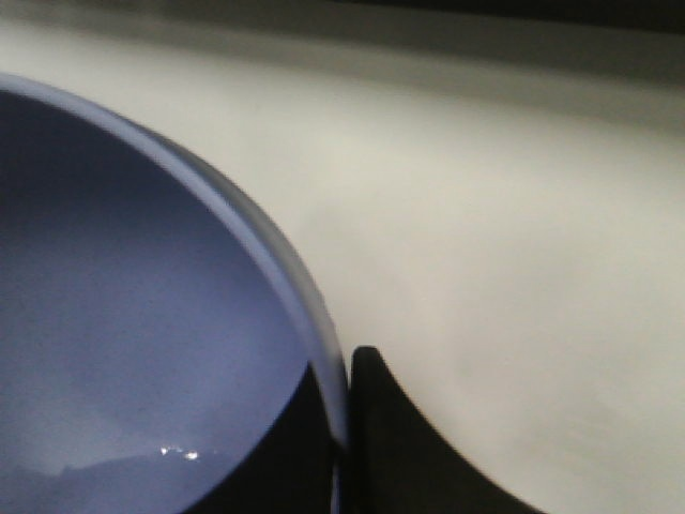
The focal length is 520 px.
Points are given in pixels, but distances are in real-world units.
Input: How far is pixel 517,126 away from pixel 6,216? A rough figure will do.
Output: 264mm
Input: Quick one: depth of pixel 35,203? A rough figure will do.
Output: 134mm
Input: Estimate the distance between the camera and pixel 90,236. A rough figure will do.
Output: 139mm
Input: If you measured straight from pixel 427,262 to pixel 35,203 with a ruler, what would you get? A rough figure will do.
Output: 276mm
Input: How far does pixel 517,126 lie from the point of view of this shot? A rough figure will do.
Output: 310mm
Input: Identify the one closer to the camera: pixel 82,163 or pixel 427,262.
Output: pixel 82,163
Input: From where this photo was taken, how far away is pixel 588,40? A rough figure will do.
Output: 276mm
